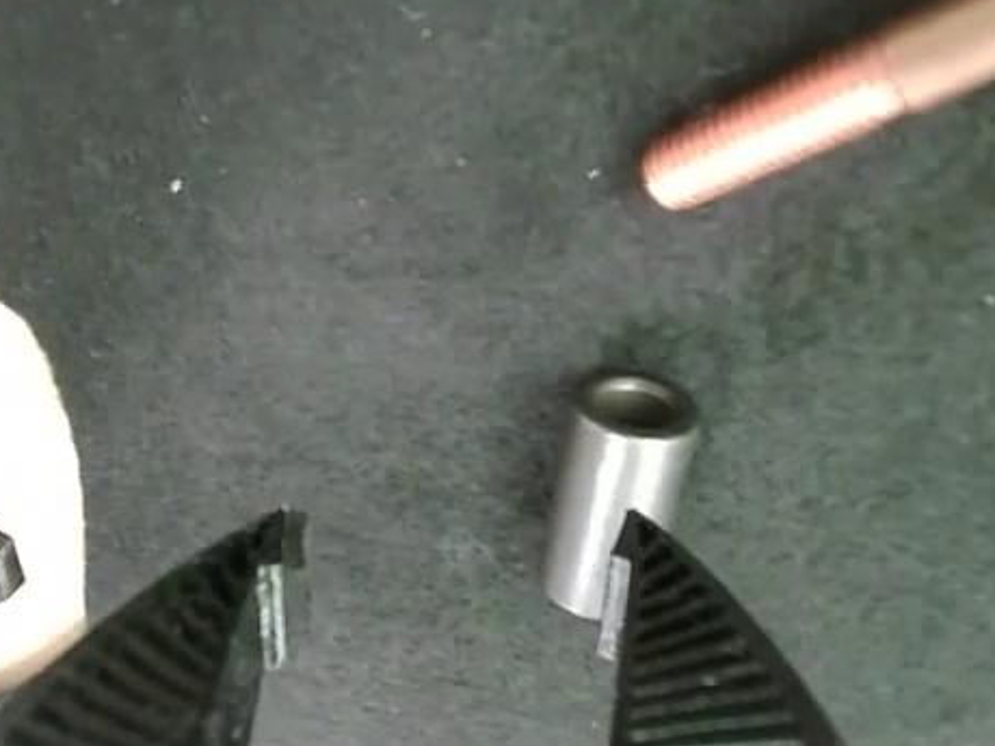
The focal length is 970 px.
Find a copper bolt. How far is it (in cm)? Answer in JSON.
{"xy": [836, 100], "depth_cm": 10.9}
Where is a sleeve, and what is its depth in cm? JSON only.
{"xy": [619, 491], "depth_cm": 13.6}
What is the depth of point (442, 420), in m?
0.160
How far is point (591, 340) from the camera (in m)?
0.144
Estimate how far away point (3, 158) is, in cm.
16.0
